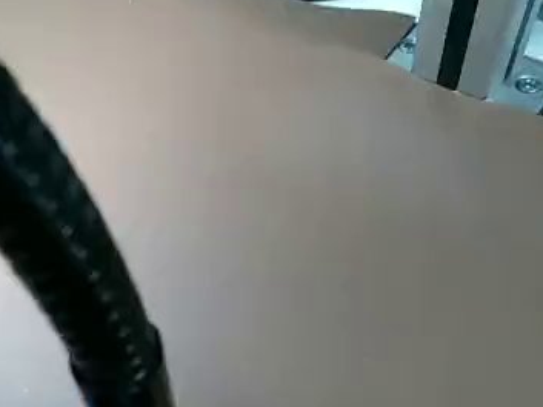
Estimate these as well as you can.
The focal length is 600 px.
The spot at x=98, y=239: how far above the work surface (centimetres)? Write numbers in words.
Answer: Fifteen centimetres
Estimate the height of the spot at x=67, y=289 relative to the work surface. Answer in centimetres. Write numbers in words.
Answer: Fifteen centimetres
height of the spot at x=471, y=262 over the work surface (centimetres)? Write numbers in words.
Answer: Zero centimetres
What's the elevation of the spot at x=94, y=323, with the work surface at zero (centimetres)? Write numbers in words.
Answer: Fourteen centimetres
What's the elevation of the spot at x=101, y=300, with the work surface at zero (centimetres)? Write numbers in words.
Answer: Fourteen centimetres
